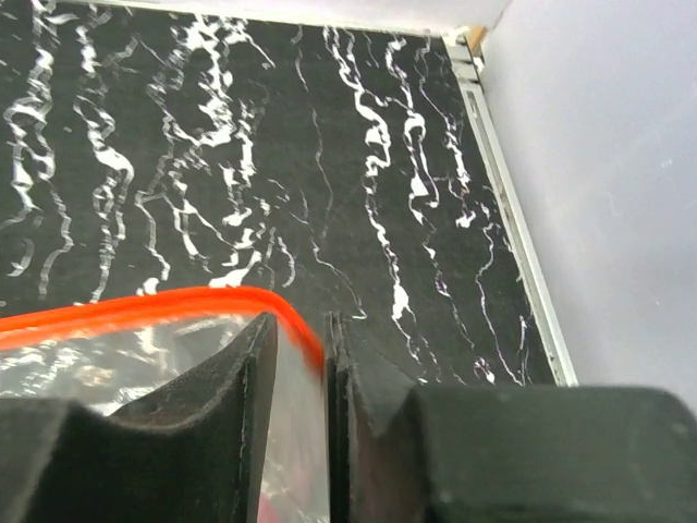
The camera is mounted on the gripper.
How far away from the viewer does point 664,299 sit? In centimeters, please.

The depth is 32cm.

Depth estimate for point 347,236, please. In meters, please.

Maybe 0.37m.

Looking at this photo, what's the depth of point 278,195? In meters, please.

Roughly 0.37m.

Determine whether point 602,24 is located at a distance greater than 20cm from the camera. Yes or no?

Yes

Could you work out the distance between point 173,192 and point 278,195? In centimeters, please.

Around 8cm.

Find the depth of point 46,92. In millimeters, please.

Estimated at 355mm.

